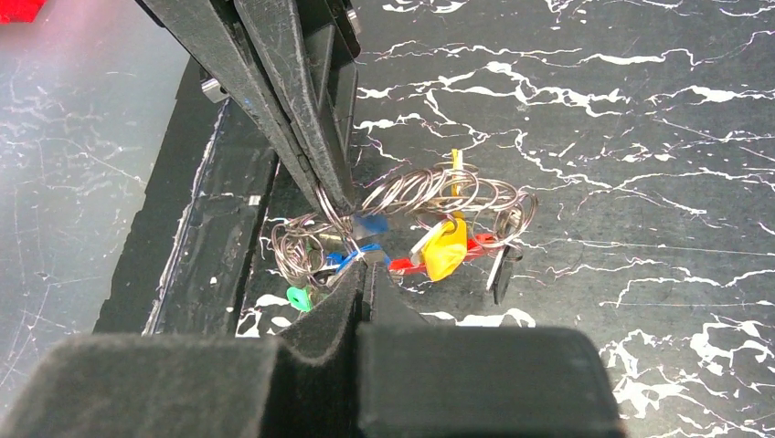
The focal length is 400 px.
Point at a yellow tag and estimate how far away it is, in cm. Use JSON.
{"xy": [453, 245], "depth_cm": 19.0}
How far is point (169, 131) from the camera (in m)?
0.385
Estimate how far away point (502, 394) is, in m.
0.030
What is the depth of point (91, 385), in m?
0.031
